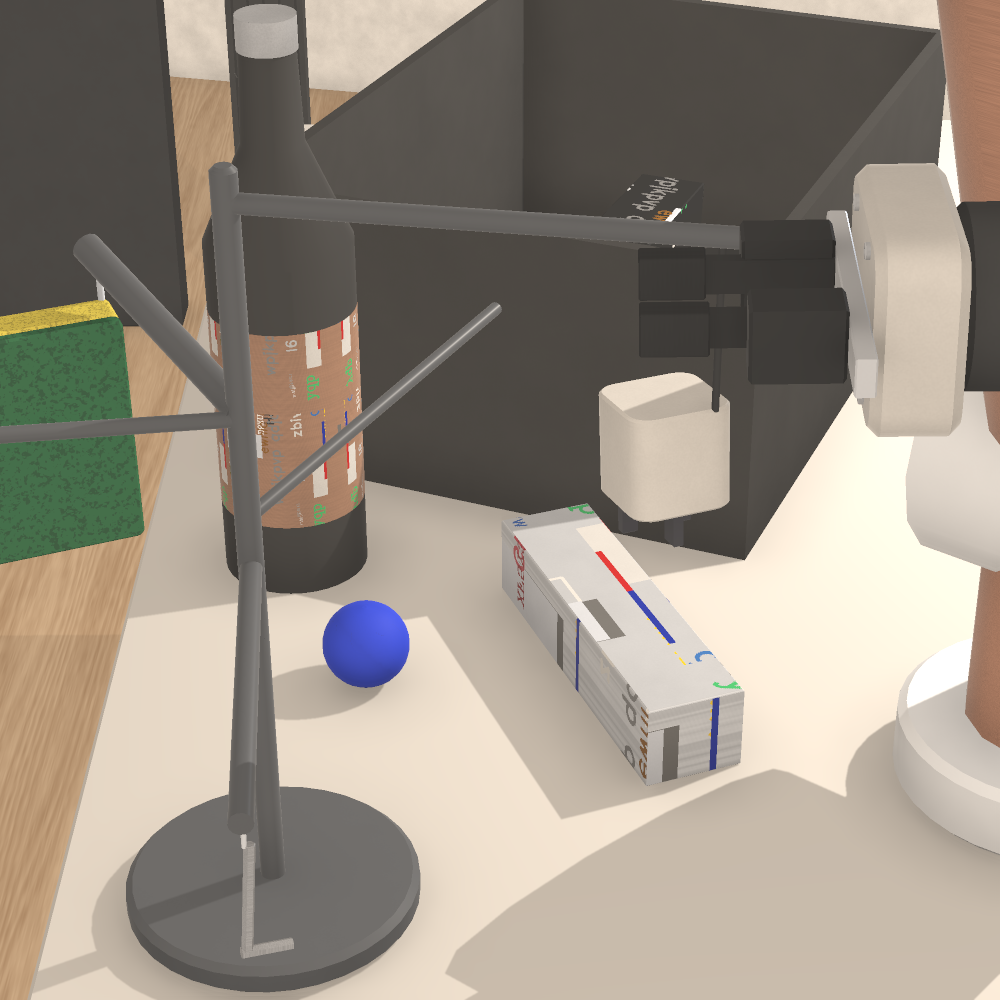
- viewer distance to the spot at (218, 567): 122 cm.
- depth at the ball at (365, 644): 110 cm.
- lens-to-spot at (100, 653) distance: 266 cm.
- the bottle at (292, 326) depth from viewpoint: 112 cm.
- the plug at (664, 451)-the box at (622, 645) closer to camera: The plug.
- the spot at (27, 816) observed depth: 240 cm.
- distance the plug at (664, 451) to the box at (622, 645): 28 cm.
